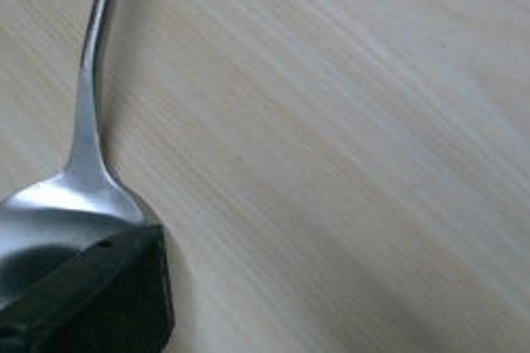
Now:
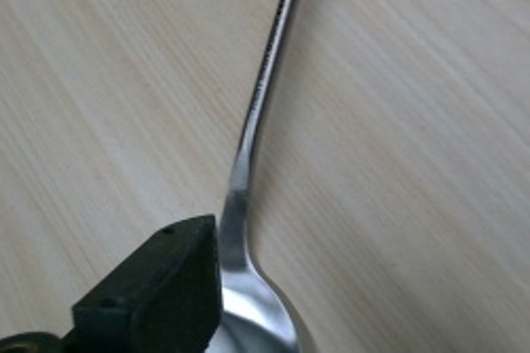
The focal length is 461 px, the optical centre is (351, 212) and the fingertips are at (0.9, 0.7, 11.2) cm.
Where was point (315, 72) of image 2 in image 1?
[160, 0]
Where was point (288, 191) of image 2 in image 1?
[140, 107]
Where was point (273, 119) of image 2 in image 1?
[118, 41]
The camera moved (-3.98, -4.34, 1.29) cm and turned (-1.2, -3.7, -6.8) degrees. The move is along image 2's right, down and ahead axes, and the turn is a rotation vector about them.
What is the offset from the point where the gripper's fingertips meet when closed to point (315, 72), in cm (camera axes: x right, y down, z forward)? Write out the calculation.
Match in image 1: (160, 0)
Lens distortion: small
Without the rotation = (160, 0) rotated by (1.2, 3.7, 6.8) degrees = (219, -26)
Parallax in y = -26 - 72 = -98 px
Pixels from centre = -26 - 212 = -238 px
Depth = (focal length × move down - pixels from centre × move ahead) / parallax = (461 × (-4.34) - (-238) × 1.29) / (-98) = (-2000.74 - (-307.02)) / (-98) = -1693.72 / (-98) = 17.3 cm
Right of the camera = (x - centre x) × depth / focal length = (315 - 351) × 17.3 / 461 = -1.4 cm
Down from the camera = (y - centre y) × depth / focal length = (72 - 212) × 17.3 / 461 = -5.3 cm
Offset = (right, down, depth) - fingertips = (-1.4, -5.3, 17.3) - (0.9, 0.7, 11.2) = (-2.3, -6.0, 6.1) cm
Between the fingers? no
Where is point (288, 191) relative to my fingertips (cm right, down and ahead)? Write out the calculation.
Match in image 1: (140, 107)
Lens distortion: small
Without the rotation = (140, 107) rotated by (1.2, 3.7, 6.8) degrees = (188, 78)
Parallax in y = 78 - 191 = -113 px
Pixels from centre = 78 - 212 = -134 px
Depth = (focal length × move down - pixels from centre × move ahead) / parallax = (461 × (-4.34) - (-134) × 1.29) / (-113) = (-2000.74 - (-172.86)) / (-113) = -1827.88 / (-113) = 16.2 cm
Right of the camera = (x - centre x) × depth / focal length = (288 - 351) × 16.2 / 461 = -2.2 cm
Down from the camera = (y - centre y) × depth / focal length = (191 - 212) × 16.2 / 461 = -0.7 cm
Offset = (right, down, depth) - fingertips = (-2.2, -0.7, 16.2) - (0.9, 0.7, 11.2) = (-3.1, -1.4, 5.0) cm
Between the fingers? no
